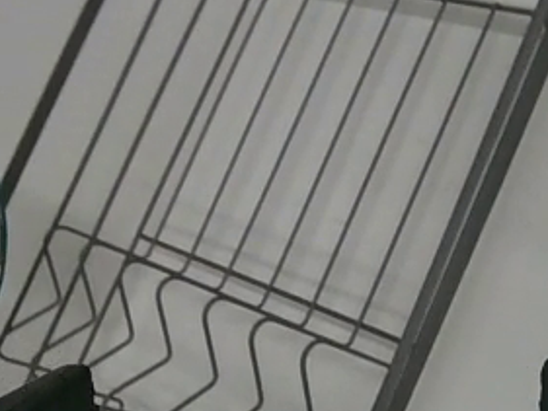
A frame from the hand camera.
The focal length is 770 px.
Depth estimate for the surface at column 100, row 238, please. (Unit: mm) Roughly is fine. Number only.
538
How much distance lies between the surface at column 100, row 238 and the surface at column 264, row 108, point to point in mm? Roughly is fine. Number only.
145
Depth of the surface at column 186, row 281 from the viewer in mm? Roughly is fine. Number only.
478
